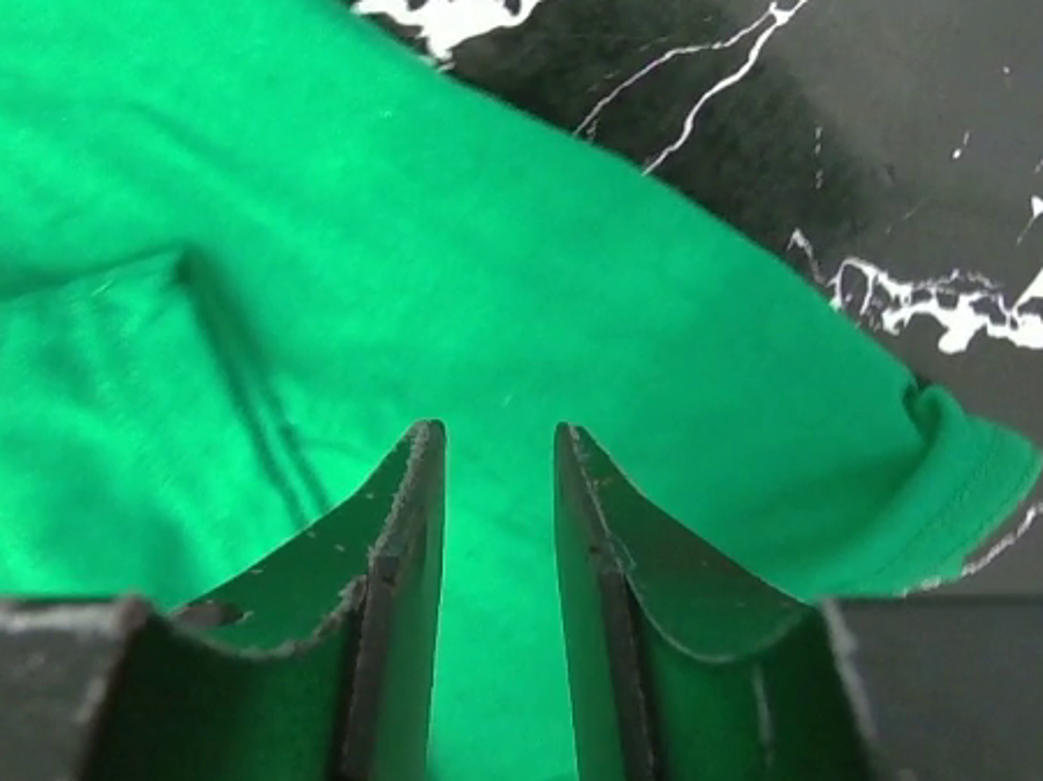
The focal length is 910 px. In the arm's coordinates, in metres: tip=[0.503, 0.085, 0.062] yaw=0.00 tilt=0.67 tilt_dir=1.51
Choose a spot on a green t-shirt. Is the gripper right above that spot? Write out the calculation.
Green t-shirt: pixel (135, 239)
Where the gripper would land: (489, 372)
Error right in the picture ≈ -0.073 m
Error up in the picture ≈ 0.030 m
Picture right, in the arm's axes = (cos(yaw), sin(yaw)) = (cos(0.00), sin(0.00)) = (1.000, 0.000)
Picture up, in the arm's axes = (-sin(yaw), cos(yaw)) = (0.000, 1.000)
Move = error right · picture right + error up · picture up = -0.073 · (1.000, 0.000) + 0.030 · (0.000, 1.000) = (-0.073, 0.030) m
Goal = tip + move = (0.503, 0.085) + (-0.073, 0.030) = (0.430, 0.115) m
Length of the move = √((-0.073)² + 0.030²) = 0.079 m
Lined up (within 0.02 m)? 0.079 ≥ 0.02, so no
